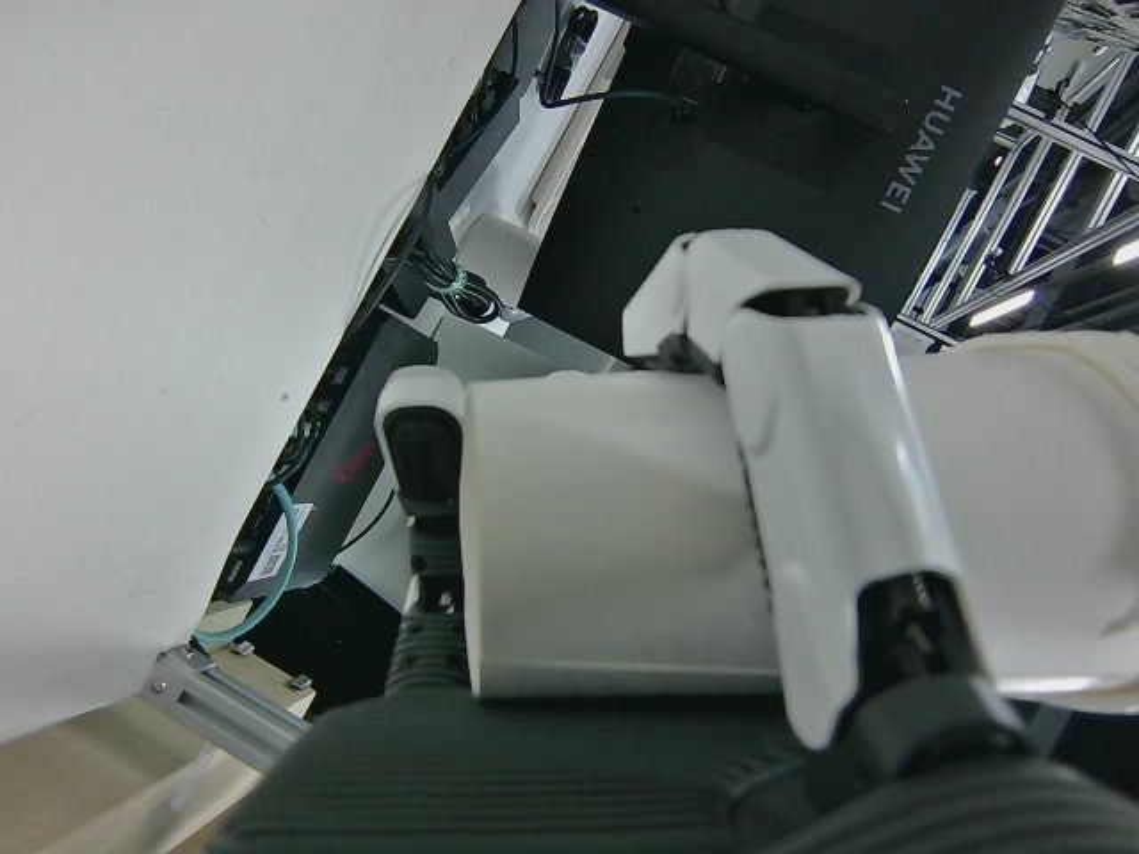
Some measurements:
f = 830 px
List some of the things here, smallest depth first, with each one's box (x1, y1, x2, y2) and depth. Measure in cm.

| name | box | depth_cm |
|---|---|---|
| metal frame | [139, 646, 310, 772] | 51.0 |
| teal cable | [194, 484, 299, 646] | 61.9 |
| black cable bundle | [409, 244, 504, 324] | 71.2 |
| black cable bundle | [441, 18, 518, 171] | 72.1 |
| black cable bundle | [537, 0, 687, 114] | 86.2 |

